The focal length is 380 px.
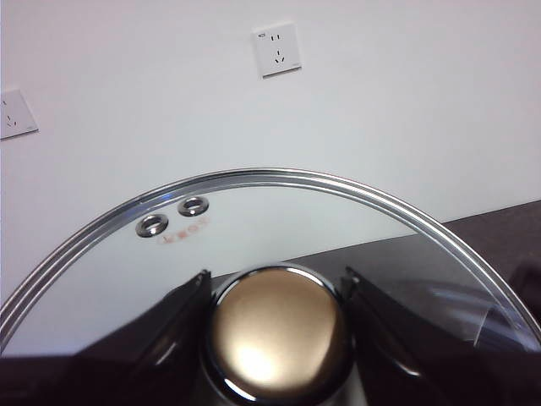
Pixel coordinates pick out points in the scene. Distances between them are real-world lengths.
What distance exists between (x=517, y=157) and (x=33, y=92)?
1089 millimetres

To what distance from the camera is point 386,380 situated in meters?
0.093

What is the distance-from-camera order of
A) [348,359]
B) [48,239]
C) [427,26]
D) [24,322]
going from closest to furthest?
[348,359] < [24,322] < [427,26] < [48,239]

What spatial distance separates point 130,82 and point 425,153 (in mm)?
676

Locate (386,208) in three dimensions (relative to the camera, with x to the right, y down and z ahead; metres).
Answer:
(0.062, 0.003, 0.215)

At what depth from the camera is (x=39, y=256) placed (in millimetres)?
877

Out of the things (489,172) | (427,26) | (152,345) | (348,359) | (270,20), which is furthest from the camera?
(489,172)

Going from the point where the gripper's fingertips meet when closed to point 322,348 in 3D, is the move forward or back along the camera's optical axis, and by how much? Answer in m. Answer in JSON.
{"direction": "back", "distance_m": 0.030}

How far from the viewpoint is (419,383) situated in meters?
0.076

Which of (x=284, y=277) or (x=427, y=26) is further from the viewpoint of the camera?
(x=427, y=26)

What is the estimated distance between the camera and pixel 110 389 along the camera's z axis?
0.067 metres

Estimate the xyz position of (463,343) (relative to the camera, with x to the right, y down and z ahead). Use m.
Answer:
(0.041, 0.031, 0.085)

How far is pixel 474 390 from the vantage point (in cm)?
5.9

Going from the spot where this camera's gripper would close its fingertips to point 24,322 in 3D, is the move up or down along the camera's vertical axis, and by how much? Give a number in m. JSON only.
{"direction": "down", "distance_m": 0.035}

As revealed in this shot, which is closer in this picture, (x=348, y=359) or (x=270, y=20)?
(x=348, y=359)

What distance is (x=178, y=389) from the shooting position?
0.321 feet

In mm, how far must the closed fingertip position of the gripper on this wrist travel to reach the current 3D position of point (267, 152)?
755

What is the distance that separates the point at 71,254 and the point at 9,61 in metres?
0.686

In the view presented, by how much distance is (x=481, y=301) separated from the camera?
18.6cm

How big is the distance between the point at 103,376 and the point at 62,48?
0.800m

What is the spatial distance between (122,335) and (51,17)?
777 mm

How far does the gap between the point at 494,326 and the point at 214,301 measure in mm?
141

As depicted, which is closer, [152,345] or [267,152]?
[152,345]

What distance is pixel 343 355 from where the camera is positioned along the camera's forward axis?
0.337ft

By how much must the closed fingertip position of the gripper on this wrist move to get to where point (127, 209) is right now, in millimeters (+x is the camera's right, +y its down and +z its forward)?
(-83, -24, 82)

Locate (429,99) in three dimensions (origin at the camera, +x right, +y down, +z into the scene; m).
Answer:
(0.343, -0.234, 0.865)

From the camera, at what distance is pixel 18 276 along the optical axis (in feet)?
2.944
